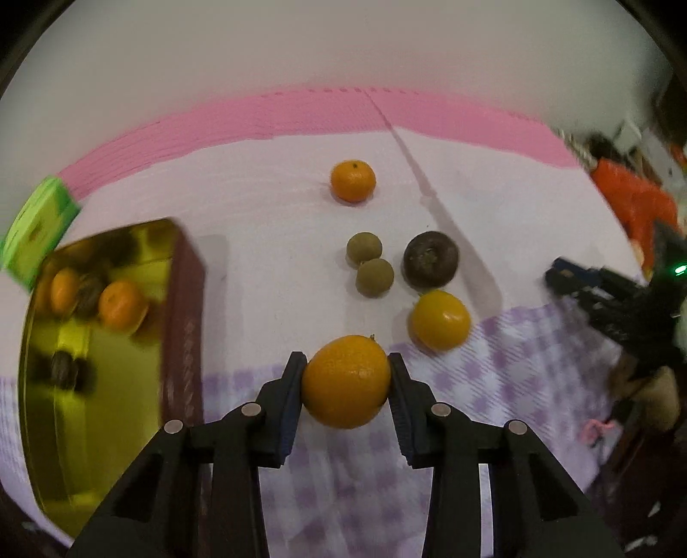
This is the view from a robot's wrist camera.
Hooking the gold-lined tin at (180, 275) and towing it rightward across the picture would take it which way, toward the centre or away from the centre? toward the centre
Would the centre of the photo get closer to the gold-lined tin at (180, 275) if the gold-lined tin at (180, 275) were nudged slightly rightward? yes
